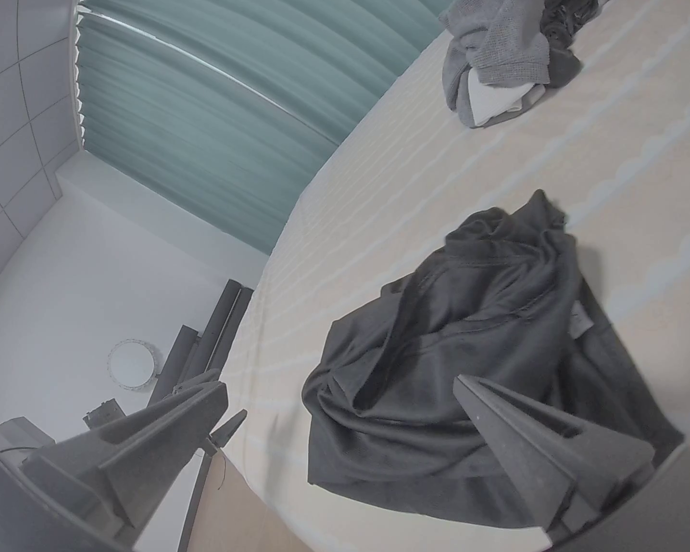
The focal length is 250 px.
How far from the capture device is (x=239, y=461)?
1.353 feet

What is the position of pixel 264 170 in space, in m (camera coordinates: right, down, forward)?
(-0.641, -0.835, 1.818)

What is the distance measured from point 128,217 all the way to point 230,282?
1.302 meters

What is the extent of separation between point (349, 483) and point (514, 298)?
0.685 ft

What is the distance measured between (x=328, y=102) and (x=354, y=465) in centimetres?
169.1

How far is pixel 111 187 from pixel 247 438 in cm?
298.4

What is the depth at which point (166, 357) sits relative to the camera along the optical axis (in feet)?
6.588

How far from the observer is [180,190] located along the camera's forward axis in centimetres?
209.4

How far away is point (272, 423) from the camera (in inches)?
15.27

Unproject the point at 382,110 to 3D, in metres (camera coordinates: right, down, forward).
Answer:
(0.154, -0.656, 0.870)

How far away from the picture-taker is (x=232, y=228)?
2.454m

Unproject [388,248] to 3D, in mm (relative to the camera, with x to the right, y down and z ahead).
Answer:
(63, -39, 355)

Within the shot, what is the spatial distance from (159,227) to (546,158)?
2.903 m

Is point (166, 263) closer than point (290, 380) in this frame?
No

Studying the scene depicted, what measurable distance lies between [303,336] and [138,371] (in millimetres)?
2432

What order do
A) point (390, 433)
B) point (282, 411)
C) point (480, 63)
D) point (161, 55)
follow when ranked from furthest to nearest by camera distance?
point (161, 55)
point (282, 411)
point (480, 63)
point (390, 433)

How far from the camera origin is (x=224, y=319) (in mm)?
2261

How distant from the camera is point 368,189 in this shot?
0.537 m

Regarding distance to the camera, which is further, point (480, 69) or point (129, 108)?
point (129, 108)

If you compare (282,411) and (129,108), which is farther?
(129,108)

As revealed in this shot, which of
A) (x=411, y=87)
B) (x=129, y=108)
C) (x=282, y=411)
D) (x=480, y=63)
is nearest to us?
(x=480, y=63)

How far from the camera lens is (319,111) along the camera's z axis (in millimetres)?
1394

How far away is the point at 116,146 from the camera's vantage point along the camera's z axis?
169.9cm
